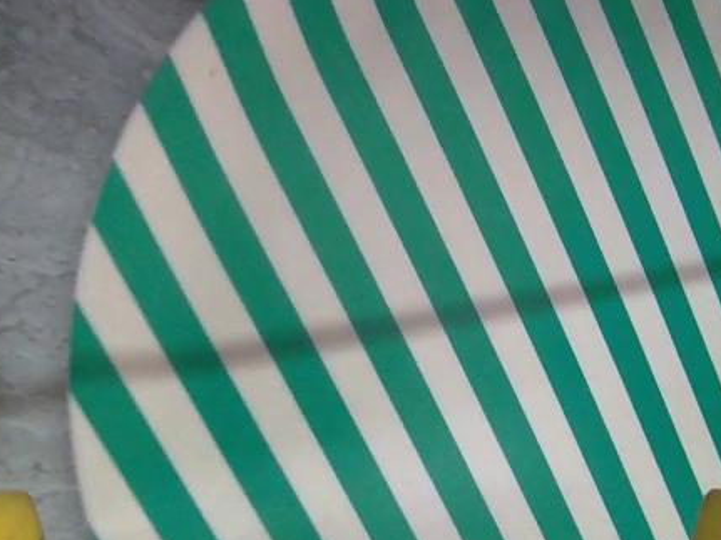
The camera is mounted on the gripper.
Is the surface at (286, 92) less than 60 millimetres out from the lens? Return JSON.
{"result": false}

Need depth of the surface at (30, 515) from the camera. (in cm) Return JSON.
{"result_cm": 9.2}

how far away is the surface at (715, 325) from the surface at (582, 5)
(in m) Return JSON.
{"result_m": 0.095}

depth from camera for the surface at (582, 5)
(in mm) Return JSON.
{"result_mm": 170}

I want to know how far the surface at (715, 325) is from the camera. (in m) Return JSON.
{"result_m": 0.185}

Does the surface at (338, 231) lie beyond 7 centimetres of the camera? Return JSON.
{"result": true}

